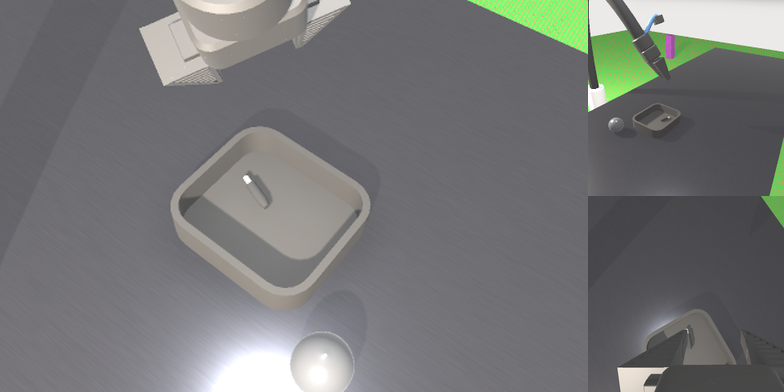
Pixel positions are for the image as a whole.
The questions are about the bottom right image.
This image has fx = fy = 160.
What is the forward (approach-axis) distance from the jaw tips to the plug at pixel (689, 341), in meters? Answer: 0.141 m
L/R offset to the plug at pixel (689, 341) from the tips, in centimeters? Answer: Left: 4.5 cm
